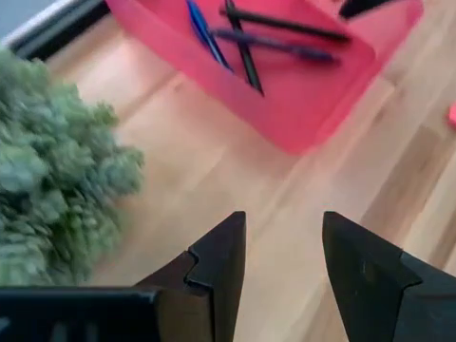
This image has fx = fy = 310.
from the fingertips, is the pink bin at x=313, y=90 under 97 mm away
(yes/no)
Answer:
no
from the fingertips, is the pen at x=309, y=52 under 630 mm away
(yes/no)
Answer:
yes
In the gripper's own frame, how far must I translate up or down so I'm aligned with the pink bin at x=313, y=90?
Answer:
28 mm up
